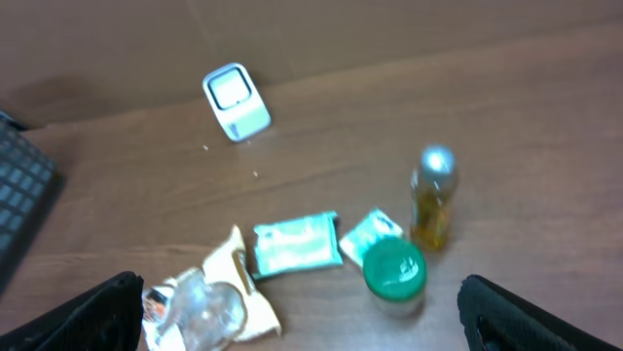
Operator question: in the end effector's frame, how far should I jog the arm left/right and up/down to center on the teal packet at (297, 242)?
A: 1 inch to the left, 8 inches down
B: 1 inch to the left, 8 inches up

A

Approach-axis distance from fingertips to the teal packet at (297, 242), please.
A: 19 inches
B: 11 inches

B

